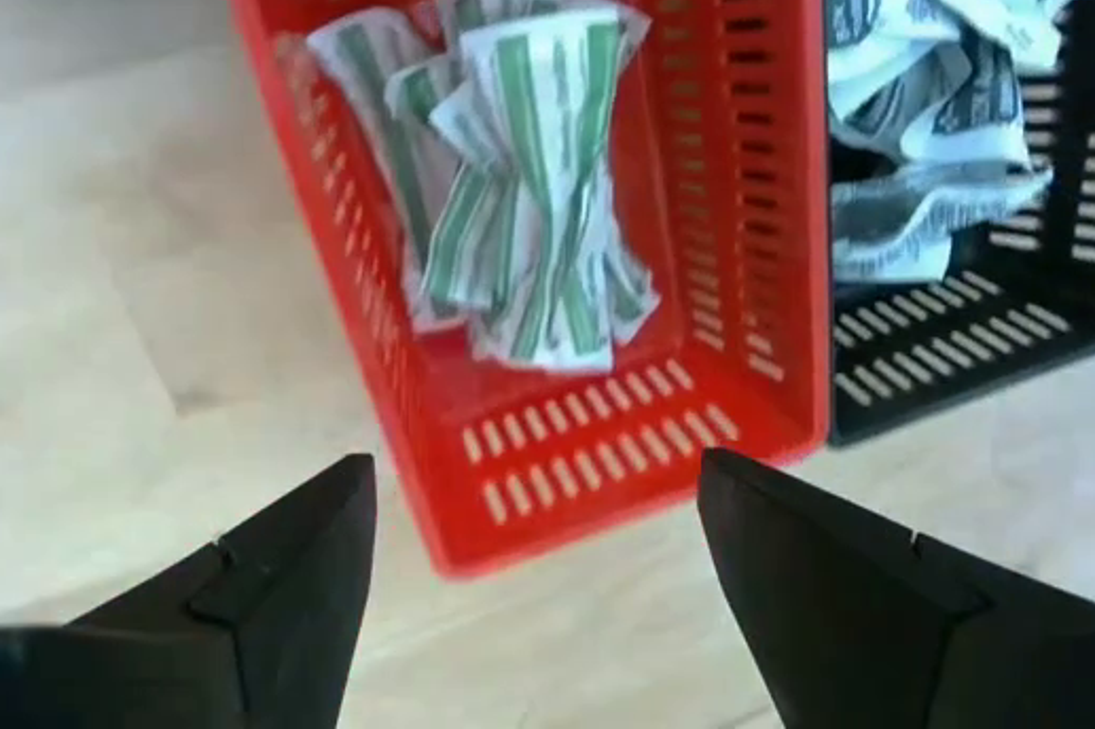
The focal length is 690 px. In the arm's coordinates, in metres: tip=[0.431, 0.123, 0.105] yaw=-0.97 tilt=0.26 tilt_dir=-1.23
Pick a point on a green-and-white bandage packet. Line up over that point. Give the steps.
Green-and-white bandage packet: pixel (367, 43)
Going straight down, the gripper lands at: (420, 289)
Offset right in the picture ≈ -0.011 m
Offset up in the picture ≈ 0.064 m
Picture right, in the arm's axes = (cos(yaw), sin(yaw)) = (cos(-0.97), sin(-0.97)) = (0.565, -0.825)
Picture up, in the arm's axes = (-sin(yaw), cos(yaw)) = (0.825, 0.565)
Move = offset right × picture right + offset up × picture up = -0.011 × (0.565, -0.825) + 0.064 × (0.825, 0.565) = (0.047, 0.045) m
New position = tip + move = (0.431, 0.123) + (0.047, 0.045) = (0.478, 0.168) m
Distance to move = √(0.047² + 0.045²) = 0.065 m
Lined up before the move (within 0.02 m)? 0.065 ≥ 0.02, so no
